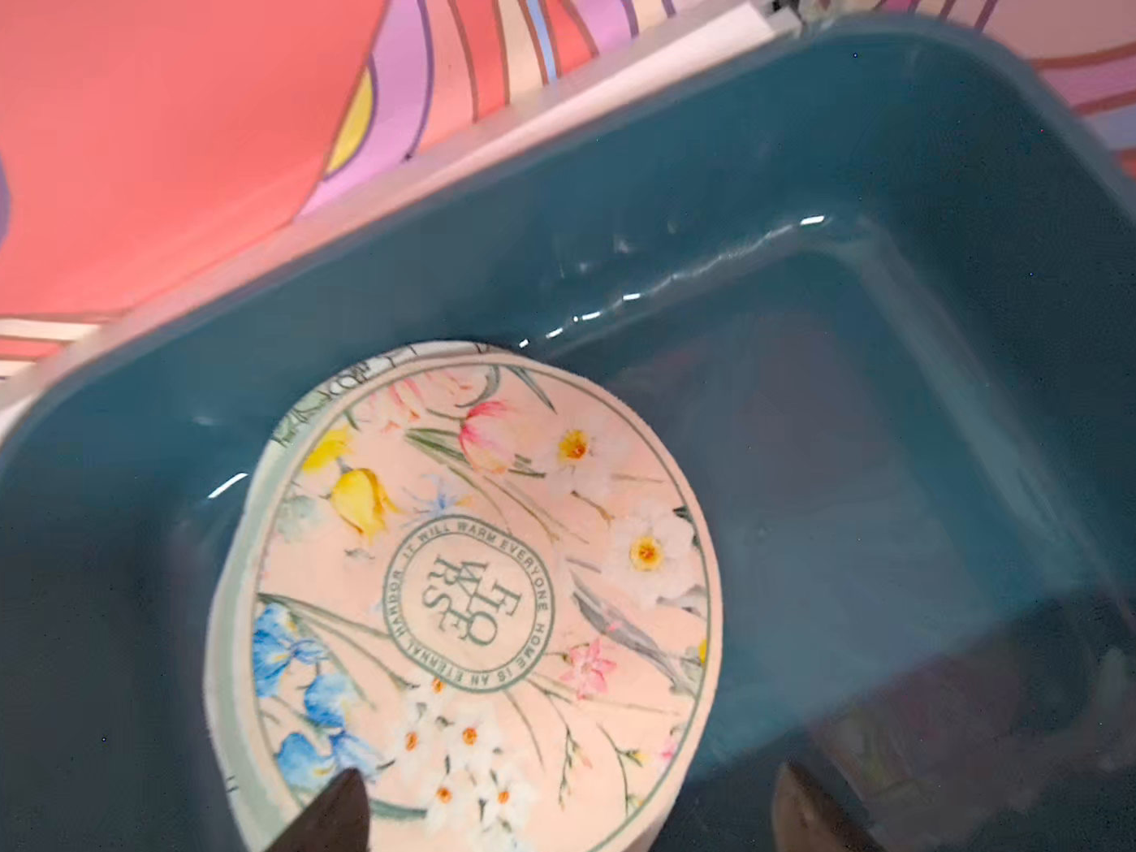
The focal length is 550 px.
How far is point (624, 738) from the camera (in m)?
0.180
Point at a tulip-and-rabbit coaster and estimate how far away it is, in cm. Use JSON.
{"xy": [464, 631], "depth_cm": 19.6}
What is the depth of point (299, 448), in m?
0.220
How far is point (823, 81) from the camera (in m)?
0.182
